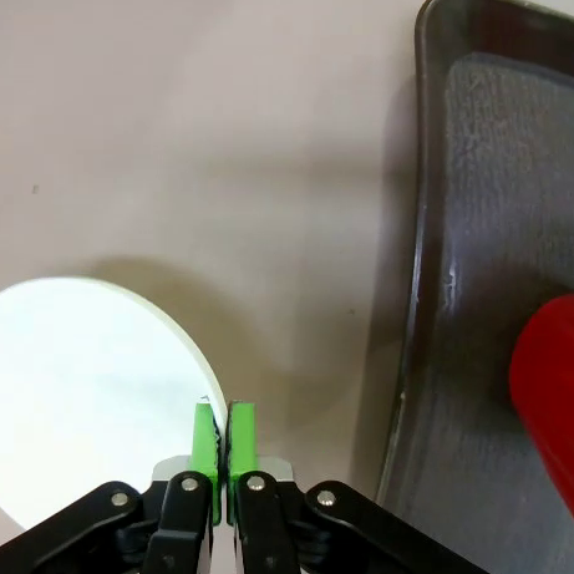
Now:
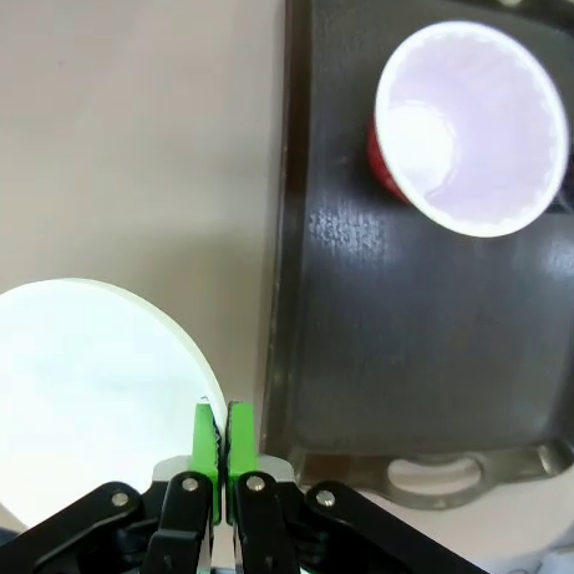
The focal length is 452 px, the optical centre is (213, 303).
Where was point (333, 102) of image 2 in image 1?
[473, 286]
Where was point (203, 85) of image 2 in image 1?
[266, 247]
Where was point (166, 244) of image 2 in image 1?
hidden
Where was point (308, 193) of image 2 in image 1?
[418, 429]
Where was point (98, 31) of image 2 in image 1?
[92, 137]
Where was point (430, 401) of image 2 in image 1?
out of view
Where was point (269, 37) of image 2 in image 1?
[379, 164]
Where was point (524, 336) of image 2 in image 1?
out of view
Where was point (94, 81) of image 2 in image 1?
[86, 226]
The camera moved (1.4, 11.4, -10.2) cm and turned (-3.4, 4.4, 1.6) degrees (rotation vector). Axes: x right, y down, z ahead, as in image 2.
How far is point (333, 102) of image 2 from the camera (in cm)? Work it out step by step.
Match in image 1: (473, 286)
Lens distortion: too large to triangulate
Depth by eye: about 27.3 cm
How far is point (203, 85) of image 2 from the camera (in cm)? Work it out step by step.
Match in image 1: (266, 247)
Lens distortion: too large to triangulate
Depth by eye: about 28.1 cm
